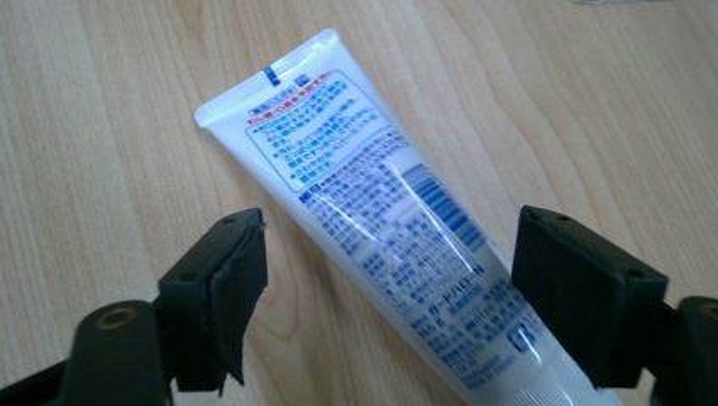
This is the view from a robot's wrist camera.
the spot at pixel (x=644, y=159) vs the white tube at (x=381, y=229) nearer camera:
the white tube at (x=381, y=229)
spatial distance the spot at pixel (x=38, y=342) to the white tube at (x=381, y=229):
0.117 m
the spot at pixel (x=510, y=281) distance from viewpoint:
0.097 m
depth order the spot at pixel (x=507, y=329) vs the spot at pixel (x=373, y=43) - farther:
the spot at pixel (x=373, y=43)
